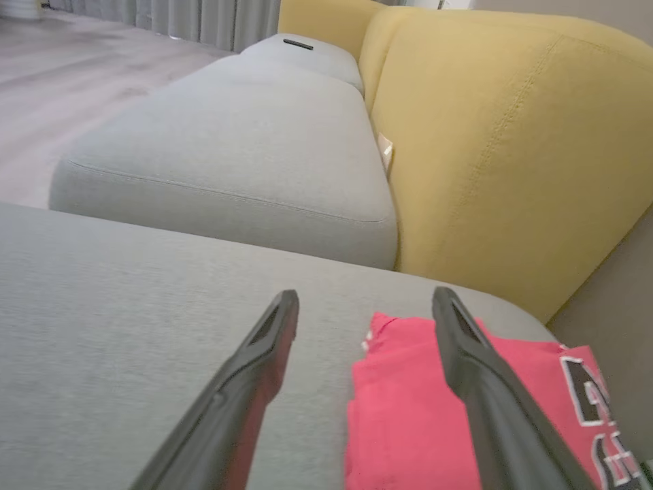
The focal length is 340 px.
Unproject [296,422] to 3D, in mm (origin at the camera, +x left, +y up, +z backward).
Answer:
(19, -115, -211)

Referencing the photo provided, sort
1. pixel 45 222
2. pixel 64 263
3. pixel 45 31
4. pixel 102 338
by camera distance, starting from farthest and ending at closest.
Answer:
pixel 45 31 → pixel 45 222 → pixel 64 263 → pixel 102 338

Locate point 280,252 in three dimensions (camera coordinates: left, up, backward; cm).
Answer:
(5.3, -1.0, -40.0)

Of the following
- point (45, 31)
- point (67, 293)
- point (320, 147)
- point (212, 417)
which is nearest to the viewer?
point (212, 417)

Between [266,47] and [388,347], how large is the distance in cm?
167.7

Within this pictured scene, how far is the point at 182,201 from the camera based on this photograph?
52.4 centimetres

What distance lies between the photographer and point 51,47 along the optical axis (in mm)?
2180

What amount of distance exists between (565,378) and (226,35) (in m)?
3.823

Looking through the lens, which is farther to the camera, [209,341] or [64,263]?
[64,263]

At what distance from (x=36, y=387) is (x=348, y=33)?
270.7 cm

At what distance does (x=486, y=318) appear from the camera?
36.4cm

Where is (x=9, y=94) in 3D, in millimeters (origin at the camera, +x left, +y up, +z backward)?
(1301, 619, -1485)

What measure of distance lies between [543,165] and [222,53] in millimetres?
3334

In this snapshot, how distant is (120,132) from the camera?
1.882ft

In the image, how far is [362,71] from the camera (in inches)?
73.07

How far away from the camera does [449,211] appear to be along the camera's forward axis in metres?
0.488

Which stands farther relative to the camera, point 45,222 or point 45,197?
point 45,197

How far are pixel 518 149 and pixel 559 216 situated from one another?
0.126 meters

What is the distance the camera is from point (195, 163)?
0.549m

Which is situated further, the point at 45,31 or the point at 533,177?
the point at 45,31

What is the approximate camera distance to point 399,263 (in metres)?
0.605

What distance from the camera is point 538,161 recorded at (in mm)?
410

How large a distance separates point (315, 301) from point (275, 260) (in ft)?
0.255
